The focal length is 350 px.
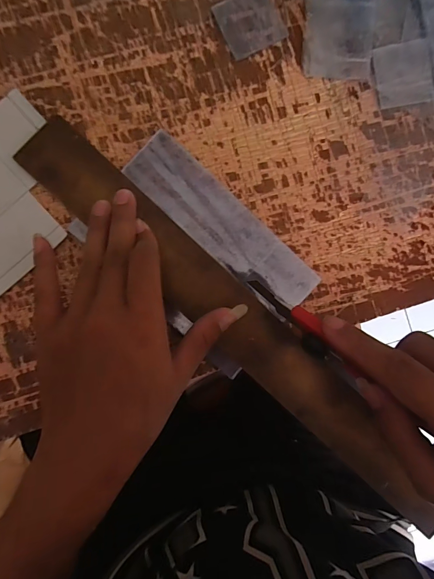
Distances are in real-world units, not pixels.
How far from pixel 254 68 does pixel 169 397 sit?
261 mm

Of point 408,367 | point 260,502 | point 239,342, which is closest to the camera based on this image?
point 408,367

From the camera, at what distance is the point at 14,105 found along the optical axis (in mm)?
277

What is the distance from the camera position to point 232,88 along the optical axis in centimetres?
28.4

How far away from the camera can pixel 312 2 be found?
0.943 ft

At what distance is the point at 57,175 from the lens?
0.270 metres

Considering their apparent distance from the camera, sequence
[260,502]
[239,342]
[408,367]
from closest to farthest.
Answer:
1. [408,367]
2. [239,342]
3. [260,502]

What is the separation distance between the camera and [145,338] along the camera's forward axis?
0.701 ft

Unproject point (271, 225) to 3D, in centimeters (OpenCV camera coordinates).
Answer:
(4.4, -5.0, 27.8)

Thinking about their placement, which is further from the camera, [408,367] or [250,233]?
[250,233]

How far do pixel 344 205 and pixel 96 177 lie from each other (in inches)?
7.66

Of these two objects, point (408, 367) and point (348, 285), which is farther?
point (348, 285)

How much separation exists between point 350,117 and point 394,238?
0.104m

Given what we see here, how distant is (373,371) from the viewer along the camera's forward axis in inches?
7.55

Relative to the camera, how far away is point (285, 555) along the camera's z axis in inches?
9.96

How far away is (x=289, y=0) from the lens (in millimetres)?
290

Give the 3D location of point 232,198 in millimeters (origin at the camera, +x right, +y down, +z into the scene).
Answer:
(12, -71, 276)

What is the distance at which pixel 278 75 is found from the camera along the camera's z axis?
0.286m

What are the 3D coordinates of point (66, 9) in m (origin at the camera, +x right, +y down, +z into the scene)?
(-0.116, -0.215, 0.287)

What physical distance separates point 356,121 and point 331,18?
0.082 metres

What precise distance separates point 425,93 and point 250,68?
143 mm

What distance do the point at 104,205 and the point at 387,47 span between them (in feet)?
0.844

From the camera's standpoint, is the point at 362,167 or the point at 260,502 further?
the point at 260,502
